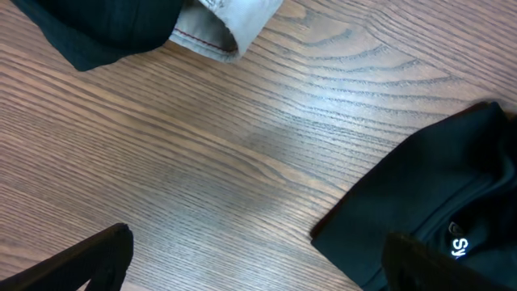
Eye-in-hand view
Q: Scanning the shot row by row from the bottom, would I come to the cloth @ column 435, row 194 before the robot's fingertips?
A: No.
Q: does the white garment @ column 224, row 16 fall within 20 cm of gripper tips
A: yes
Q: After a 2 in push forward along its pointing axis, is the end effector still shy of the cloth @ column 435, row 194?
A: yes
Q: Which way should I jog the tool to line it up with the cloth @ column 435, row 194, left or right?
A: That's right.
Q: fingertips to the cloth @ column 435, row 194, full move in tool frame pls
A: Go 15.5 cm to the right, 6.6 cm down and 11.7 cm forward.
